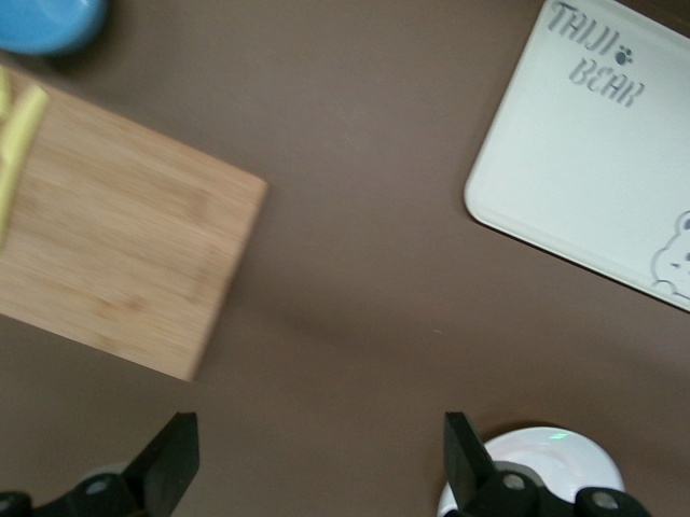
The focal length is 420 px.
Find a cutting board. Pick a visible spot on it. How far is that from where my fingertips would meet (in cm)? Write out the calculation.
Where the fingertips would meet: pixel (322, 421), depth ≈ 16.4 cm
Cutting board: pixel (130, 225), depth ≈ 43.0 cm
Ahead = object depth − fingertip depth = 43.0 − 16.4 = 26.6 cm
Right of the fingertips ≈ -21.5 cm
Down from the fingertips ≈ -10.1 cm
Total distance = √(ahead² + right² + down²) = √(26.6² + (-21.5)² + (-10.1)²) = 35.7 cm
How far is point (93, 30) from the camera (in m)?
0.414
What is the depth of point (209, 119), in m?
0.435
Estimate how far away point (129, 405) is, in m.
0.471
